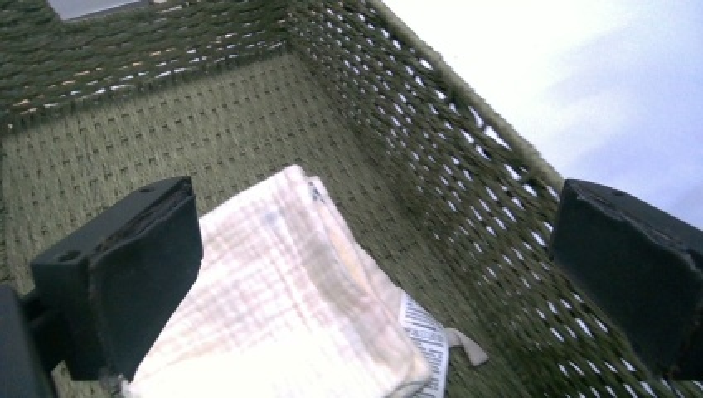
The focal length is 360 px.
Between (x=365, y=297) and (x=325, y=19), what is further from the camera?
(x=325, y=19)

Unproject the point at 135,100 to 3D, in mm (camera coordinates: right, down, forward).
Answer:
(-185, -85, 306)

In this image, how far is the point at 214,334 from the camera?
19.1cm

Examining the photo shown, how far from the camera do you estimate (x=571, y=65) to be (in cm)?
35.7

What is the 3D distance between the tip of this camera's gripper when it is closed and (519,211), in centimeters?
8.0

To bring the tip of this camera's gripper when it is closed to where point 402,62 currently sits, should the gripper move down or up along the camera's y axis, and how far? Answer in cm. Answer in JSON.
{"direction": "up", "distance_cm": 7.5}

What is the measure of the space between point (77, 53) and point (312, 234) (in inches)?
9.33

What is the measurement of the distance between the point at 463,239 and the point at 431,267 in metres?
0.04

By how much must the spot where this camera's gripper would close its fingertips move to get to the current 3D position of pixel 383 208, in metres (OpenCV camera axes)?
(0.013, 0.004, 0.147)

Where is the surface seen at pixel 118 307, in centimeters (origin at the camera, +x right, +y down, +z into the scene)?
(-4.1, 1.9, 6.3)

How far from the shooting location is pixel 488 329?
215 mm

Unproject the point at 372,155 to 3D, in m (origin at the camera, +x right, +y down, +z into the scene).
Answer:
(0.015, -0.033, 0.271)

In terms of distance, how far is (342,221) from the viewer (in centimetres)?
22.6

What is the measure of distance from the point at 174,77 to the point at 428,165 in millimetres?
248

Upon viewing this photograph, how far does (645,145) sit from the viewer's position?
0.31 metres

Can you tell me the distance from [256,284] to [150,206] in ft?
0.45

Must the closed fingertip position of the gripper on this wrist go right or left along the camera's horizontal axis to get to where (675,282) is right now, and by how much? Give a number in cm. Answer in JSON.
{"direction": "right", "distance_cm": 4.5}

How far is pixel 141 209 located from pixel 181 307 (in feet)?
0.47

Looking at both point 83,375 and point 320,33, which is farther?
point 320,33

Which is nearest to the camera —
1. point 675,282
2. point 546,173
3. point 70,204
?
point 675,282

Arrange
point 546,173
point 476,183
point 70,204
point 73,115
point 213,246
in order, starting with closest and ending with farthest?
1. point 546,173
2. point 476,183
3. point 213,246
4. point 70,204
5. point 73,115

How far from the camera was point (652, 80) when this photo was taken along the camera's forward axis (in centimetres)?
35.0

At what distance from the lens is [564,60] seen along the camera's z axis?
36.1cm

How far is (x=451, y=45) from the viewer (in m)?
0.37

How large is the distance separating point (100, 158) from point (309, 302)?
202mm

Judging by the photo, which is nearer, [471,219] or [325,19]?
[471,219]

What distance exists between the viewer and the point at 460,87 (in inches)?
6.36
